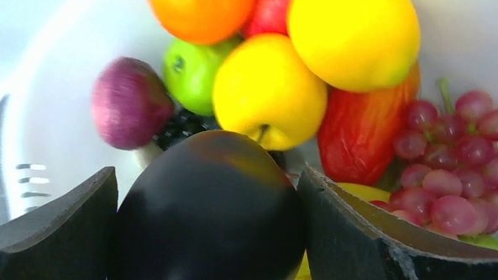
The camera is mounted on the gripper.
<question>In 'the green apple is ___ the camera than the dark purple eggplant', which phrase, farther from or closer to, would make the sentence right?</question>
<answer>Farther from.</answer>
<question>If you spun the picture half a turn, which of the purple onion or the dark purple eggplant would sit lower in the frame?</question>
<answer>The purple onion.</answer>
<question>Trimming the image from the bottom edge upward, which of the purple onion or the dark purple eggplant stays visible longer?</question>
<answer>The purple onion.</answer>
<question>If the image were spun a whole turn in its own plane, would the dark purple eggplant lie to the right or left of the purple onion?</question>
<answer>Right.</answer>
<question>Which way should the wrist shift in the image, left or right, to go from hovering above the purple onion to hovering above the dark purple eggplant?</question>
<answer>Right.</answer>
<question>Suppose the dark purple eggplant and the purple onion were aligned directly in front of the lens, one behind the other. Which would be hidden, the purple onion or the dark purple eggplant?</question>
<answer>The purple onion.</answer>
